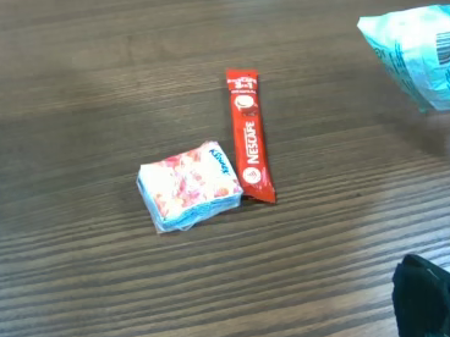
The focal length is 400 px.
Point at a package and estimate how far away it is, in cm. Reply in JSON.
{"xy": [418, 38], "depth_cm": 28.2}
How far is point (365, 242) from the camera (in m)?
0.316
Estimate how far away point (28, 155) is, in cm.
34.5
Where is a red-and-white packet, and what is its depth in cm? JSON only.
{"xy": [242, 77], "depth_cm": 40.6}
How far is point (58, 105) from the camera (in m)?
0.381
